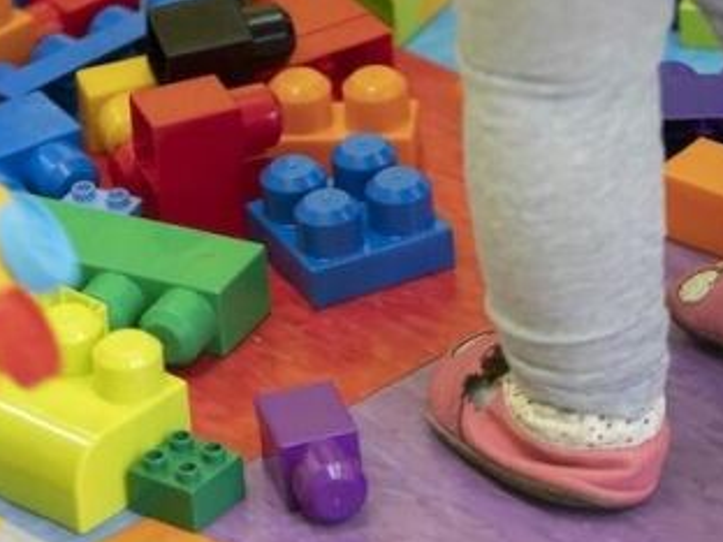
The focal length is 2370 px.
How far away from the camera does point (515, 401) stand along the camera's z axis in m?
1.21

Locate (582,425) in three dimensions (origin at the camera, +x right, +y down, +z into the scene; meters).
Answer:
(0.11, 0.08, 1.19)

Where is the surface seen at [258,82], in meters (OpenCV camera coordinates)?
(-0.06, -0.12, 1.48)

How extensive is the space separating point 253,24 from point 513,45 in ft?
1.35

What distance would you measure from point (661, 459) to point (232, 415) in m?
0.24

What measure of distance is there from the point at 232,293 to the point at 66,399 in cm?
14

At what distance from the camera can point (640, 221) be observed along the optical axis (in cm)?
112

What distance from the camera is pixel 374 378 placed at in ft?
4.34

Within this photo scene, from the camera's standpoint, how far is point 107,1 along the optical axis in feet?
5.25

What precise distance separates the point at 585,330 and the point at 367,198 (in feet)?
0.87

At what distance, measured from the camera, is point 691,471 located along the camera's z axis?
4.08 ft

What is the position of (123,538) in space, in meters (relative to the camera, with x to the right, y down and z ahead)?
(-0.12, 0.14, 1.21)

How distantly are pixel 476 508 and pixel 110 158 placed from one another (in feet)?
1.27

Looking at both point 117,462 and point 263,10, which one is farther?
point 263,10

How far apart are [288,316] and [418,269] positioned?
0.08 m

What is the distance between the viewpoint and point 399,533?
121 centimetres

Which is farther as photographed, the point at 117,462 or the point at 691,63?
the point at 691,63

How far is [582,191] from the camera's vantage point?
1.10m

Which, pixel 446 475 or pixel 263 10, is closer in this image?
pixel 446 475

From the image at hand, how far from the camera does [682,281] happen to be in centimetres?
135

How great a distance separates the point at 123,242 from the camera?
4.43ft
